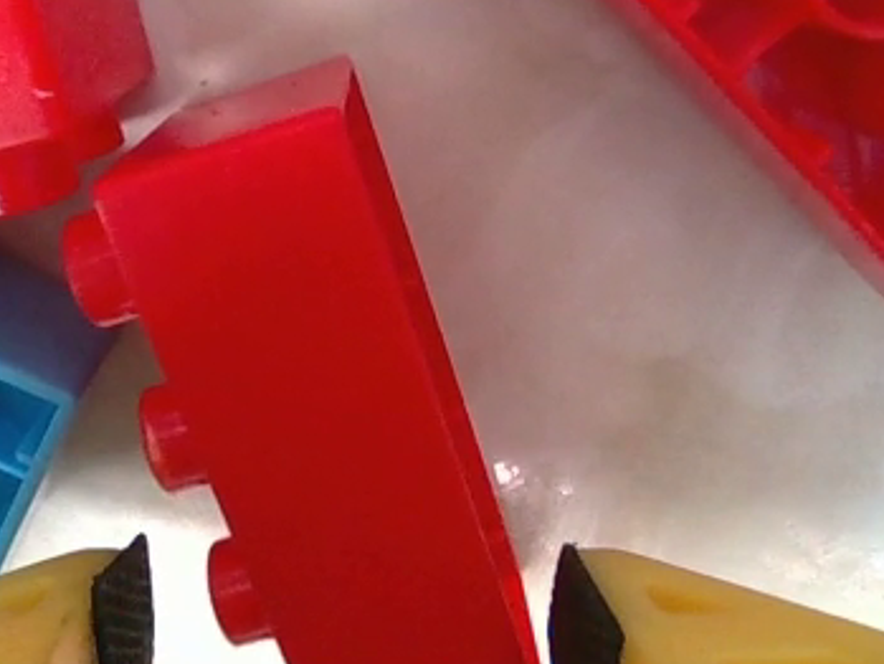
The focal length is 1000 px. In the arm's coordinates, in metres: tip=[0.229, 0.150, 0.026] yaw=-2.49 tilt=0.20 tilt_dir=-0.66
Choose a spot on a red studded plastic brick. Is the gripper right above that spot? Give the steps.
Red studded plastic brick: at (343, 465)
Spot straight below the gripper: (349, 597)
Offset right in the image ≈ 0.000 m
Offset up in the image ≈ 0.021 m
Image right, in the arm's axes = (cos(yaw), sin(yaw)) = (cos(-2.49), sin(-2.49)) = (-0.795, -0.606)
Image up, in the arm's axes = (-sin(yaw), cos(yaw)) = (0.606, -0.795)
Move = offset right * image right + offset up * image up = 0.000 * (-0.795, -0.606) + 0.021 * (0.606, -0.795) = (0.013, -0.017) m
New position = tip + move = (0.229, 0.150) + (0.013, -0.017) = (0.242, 0.133) m
Distance to move = sqrt(0.013^2 + (-0.017)^2) = 0.021 m
Lined up (within 0.02 m)? 0.021 >= 0.02, so no
